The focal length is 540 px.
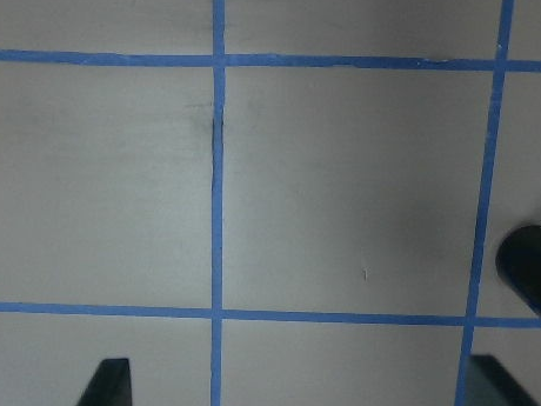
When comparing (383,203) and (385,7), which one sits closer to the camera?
(385,7)

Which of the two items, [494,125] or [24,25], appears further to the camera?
[494,125]

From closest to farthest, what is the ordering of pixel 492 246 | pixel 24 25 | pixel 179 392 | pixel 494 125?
pixel 24 25
pixel 494 125
pixel 492 246
pixel 179 392

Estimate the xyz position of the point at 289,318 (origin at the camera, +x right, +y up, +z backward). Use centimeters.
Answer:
(1.8, -11.0, -52.8)

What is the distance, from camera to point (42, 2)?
446 millimetres

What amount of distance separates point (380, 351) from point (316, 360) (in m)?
0.06

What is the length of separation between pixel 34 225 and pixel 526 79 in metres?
0.46

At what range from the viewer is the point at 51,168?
0.48 metres

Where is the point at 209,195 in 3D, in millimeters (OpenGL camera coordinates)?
(-55, 7, -494)

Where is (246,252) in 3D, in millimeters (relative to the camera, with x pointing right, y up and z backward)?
(-23, -46, -509)

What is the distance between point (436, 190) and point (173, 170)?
23.8 centimetres

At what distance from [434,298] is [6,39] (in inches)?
17.76

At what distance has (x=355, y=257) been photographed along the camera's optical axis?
0.51m

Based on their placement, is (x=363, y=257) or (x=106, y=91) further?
(x=363, y=257)

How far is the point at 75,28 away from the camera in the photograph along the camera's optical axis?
0.45 meters

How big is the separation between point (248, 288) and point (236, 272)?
20mm

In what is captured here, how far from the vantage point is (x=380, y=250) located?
510mm

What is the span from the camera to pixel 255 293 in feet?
1.71

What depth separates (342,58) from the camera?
0.46 metres

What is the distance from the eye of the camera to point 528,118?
47.8cm

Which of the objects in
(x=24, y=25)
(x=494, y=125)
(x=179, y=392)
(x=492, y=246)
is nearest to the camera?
(x=24, y=25)

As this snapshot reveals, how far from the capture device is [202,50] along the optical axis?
459 mm
